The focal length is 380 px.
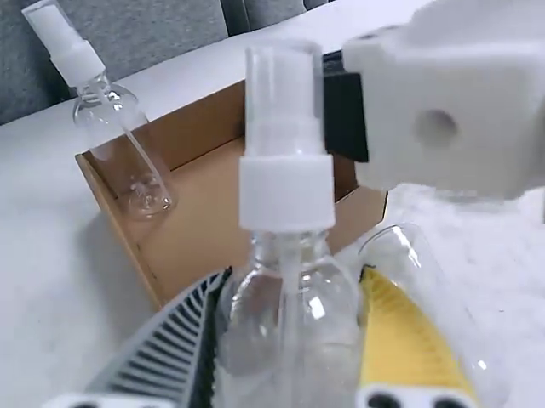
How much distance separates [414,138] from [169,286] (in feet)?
0.65

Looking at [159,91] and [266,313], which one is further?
[159,91]

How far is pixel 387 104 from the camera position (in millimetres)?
98

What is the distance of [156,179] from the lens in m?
0.28

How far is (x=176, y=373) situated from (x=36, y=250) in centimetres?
25.7

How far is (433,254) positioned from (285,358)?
0.19 m

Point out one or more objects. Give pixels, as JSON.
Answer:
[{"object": "clear bottle", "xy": [285, 332]}]

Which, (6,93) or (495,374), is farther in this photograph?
(6,93)

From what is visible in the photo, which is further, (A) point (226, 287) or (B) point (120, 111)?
(B) point (120, 111)

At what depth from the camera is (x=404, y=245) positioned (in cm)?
26.1

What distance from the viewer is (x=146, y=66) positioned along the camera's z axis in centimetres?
43.9

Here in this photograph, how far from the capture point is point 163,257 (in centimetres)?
26.7

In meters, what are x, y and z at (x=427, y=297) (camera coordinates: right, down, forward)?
(0.094, 0.057, 0.234)

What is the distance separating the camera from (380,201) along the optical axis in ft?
0.82

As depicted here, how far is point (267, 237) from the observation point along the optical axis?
100mm

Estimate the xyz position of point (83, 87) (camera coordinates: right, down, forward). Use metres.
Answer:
(-0.108, -0.067, 0.221)

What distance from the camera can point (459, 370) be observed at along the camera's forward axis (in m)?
0.08

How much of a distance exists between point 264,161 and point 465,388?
0.07 metres
